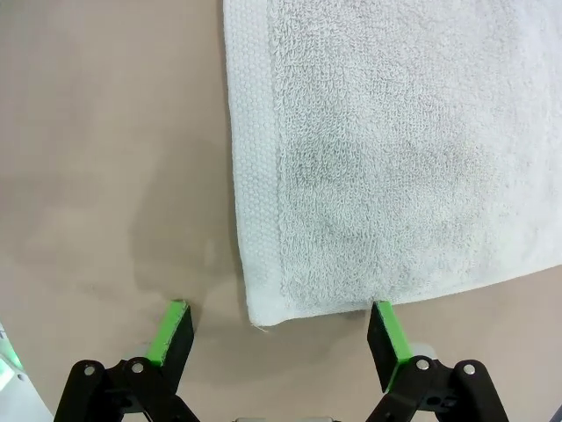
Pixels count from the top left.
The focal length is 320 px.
Find the depth of the towel at x=378, y=149.

12.6 cm or so.

What is the range offset of the point at x=257, y=29 behind the point at x=154, y=400?

2.7 cm, approximately.

Identify the one closer to the camera: the point at x=82, y=211 or the point at x=484, y=279.

That would be the point at x=82, y=211.

i need the depth for the point at x=144, y=294

Close to 13.5 cm.

depth of the point at x=275, y=129

11.9 cm.

From this vantage point, how far off is the point at x=212, y=43?

Maybe 10.6 cm.

